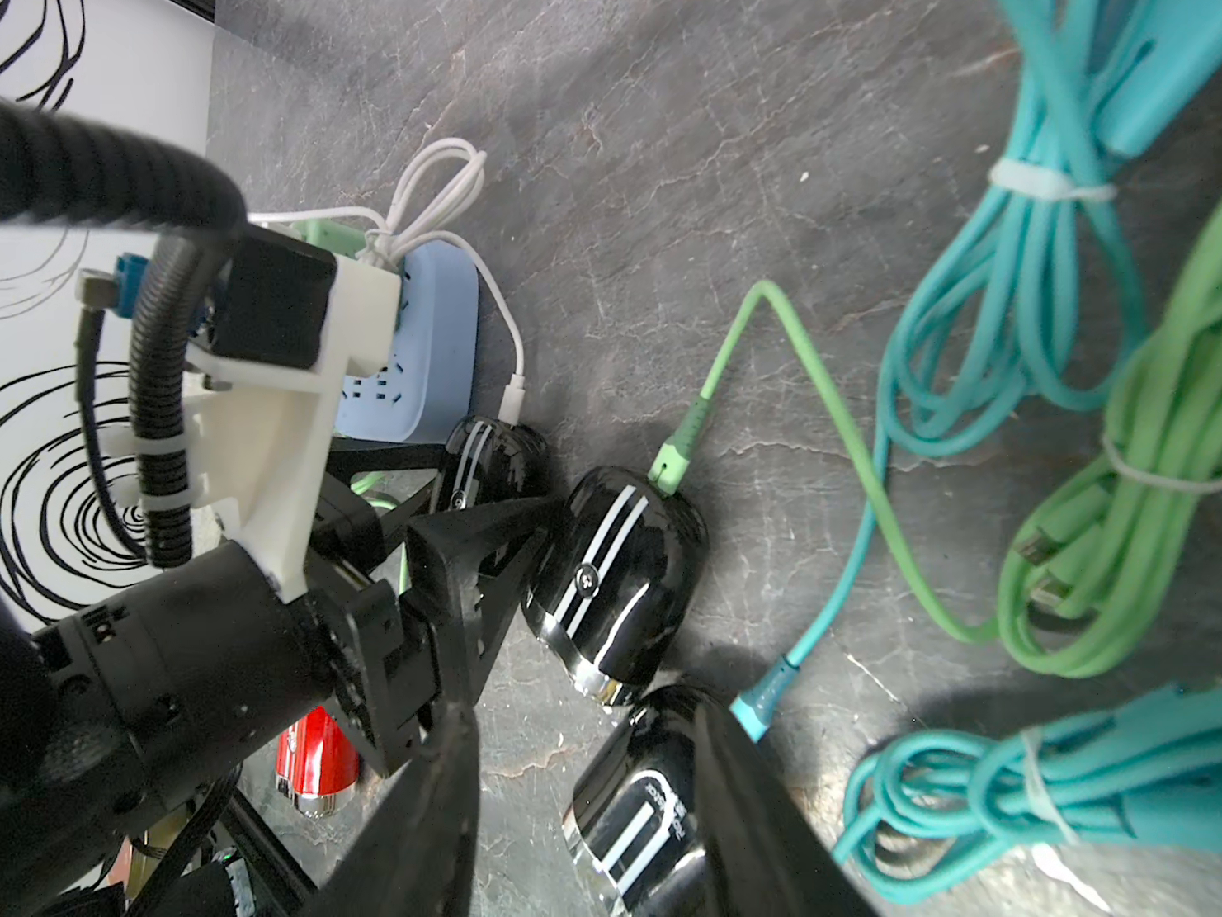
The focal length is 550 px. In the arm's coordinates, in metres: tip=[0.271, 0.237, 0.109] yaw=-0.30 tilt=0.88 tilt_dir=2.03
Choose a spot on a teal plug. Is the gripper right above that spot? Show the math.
Teal plug: pixel (757, 704)
Going straight down, the gripper lands at: (796, 632)
Gap right in the image: about -0.008 m
Gap up in the image: about -0.018 m
Image right, in the arm's axes = (cos(yaw), sin(yaw)) = (cos(-0.30), sin(-0.30)) = (0.955, -0.296)
Image up, in the arm's axes = (-sin(yaw), cos(yaw)) = (0.296, 0.955)
Move = gap right * image right + gap up * image up = -0.008 * (0.955, -0.296) + (-0.018) * (0.296, 0.955) = (-0.013, -0.015) m
Target = tip + move = (0.271, 0.237) + (-0.013, -0.015) = (0.258, 0.222) m
Length of the move = sqrt((-0.013)^2 + (-0.015)^2) = 0.01985 m
Lined up (within 0.02 m)? 0.01985 < 0.02, so yes
